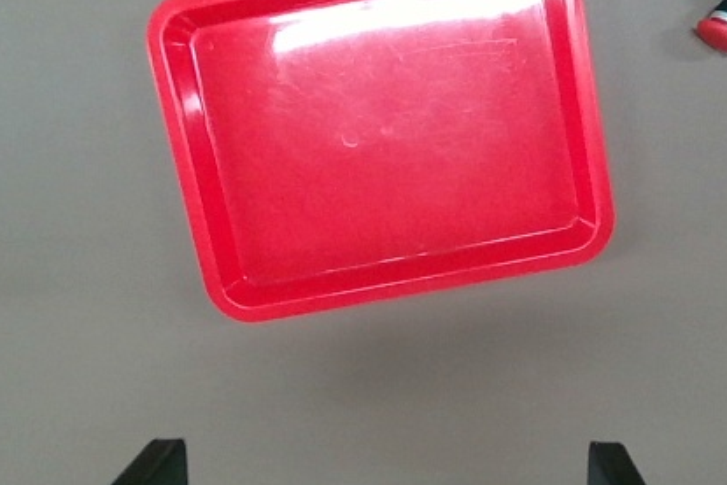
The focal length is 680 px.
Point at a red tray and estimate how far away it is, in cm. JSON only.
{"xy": [384, 123], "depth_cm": 54.8}
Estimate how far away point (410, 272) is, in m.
0.550
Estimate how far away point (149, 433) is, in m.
0.590
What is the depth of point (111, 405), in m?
0.586
